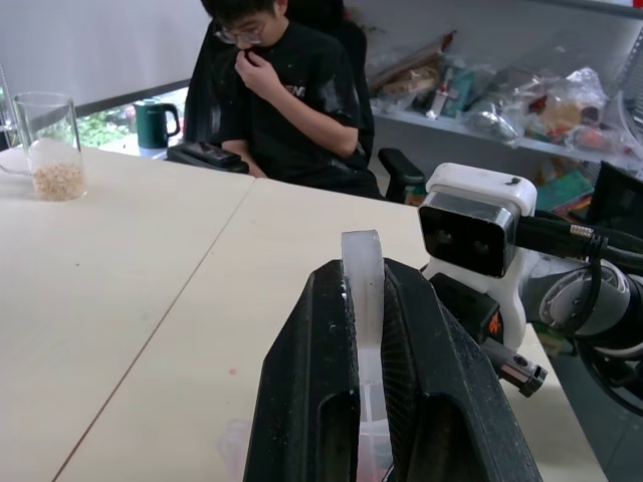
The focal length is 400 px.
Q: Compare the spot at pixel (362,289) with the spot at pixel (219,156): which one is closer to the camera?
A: spot at pixel (362,289)
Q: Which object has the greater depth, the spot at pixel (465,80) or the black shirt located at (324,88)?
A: spot at pixel (465,80)
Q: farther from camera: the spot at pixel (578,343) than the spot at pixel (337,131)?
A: Nope
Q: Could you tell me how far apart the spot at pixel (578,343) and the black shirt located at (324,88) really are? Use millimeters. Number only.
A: 849
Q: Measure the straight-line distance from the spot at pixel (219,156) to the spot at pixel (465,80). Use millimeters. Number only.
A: 914
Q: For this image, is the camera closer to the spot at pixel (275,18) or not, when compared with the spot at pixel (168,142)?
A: Yep
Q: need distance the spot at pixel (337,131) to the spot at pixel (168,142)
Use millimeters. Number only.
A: 819
